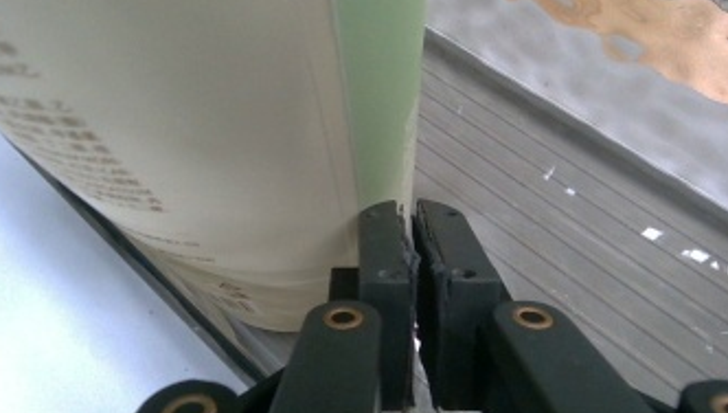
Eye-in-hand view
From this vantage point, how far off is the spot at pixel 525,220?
Approximately 17.6 cm.

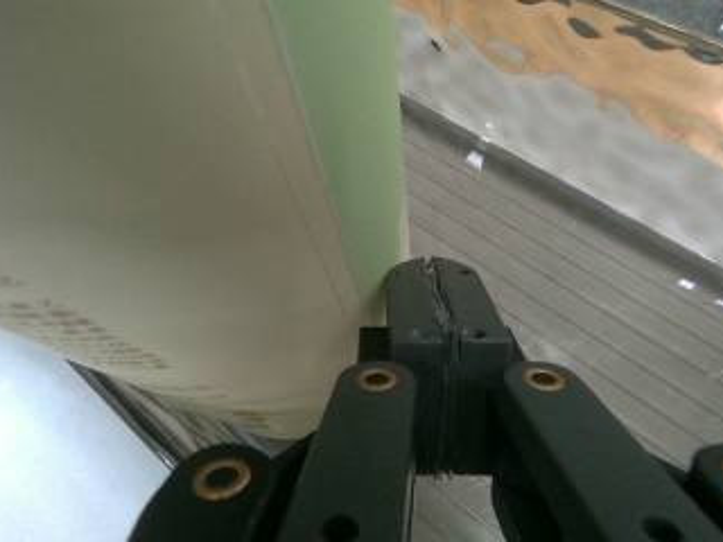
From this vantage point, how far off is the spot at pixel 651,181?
Approximately 16.3 cm.

